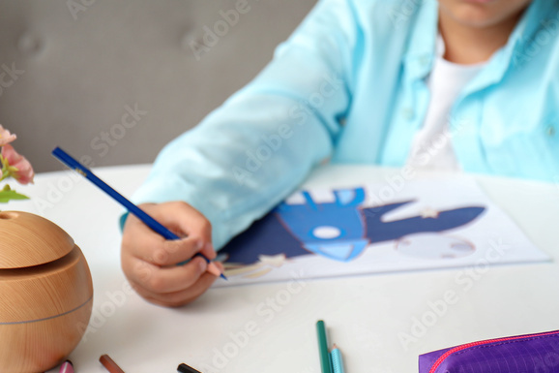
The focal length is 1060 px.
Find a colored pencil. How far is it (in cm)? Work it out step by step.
Position in the image: (128, 204)
Edge pixels: (52, 150), (224, 276)
Apparent span = sqrt((224 - 52)^2 + (276 - 150)^2) = 213 px
Actual span: about 13.8 cm
Distance = focal length * actual span / apparent span = 1060 * 13.8 / 213 = 68.7 cm
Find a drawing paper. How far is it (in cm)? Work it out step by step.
Position in the image: (377, 234)
Edge pixels: (220, 252), (514, 223)
Apparent span = sqrt((514 - 220)^2 + (252 - 223)^2) = 295 px
Actual span: about 23.5 cm
Distance = focal length * actual span / apparent span = 1060 * 23.5 / 295 = 84.4 cm
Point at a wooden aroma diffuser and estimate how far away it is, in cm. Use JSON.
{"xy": [13, 293], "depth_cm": 58.7}
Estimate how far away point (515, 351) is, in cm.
56.8
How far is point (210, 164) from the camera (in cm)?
87.3
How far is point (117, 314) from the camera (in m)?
0.710
